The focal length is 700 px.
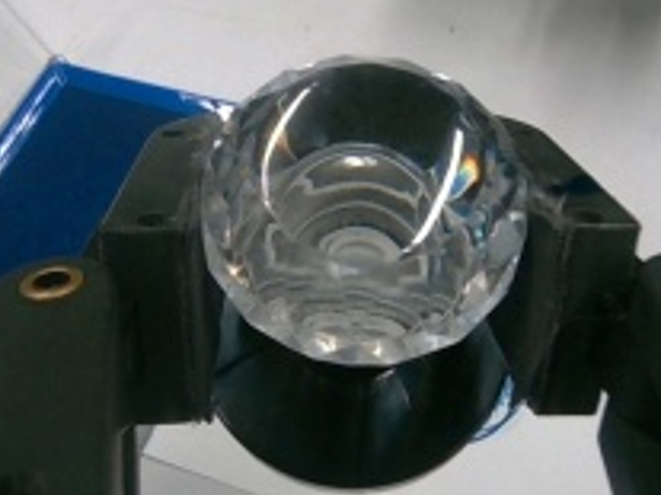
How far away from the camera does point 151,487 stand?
0.632 feet

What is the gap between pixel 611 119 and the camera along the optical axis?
254mm

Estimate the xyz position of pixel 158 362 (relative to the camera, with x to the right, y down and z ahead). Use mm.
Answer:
(-21, 14, 84)

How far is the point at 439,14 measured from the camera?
0.283 metres

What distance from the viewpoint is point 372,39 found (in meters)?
0.277

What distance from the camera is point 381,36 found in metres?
0.278

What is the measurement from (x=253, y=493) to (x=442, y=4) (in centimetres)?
20.4

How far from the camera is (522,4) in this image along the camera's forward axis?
285mm

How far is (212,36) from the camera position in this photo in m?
0.280

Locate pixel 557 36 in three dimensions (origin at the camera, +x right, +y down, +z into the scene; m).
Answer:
(0.090, -0.084, 0.275)

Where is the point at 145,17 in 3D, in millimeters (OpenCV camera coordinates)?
(-79, -98, 287)

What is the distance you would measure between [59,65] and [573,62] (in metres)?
0.195

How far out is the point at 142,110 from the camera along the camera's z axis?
24.3 cm

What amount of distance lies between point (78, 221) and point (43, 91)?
5.9 centimetres

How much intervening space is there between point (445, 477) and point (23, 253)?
0.143 metres

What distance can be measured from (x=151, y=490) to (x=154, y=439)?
0.014 meters

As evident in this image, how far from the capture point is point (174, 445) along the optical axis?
0.651 ft

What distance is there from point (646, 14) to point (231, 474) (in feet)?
0.779
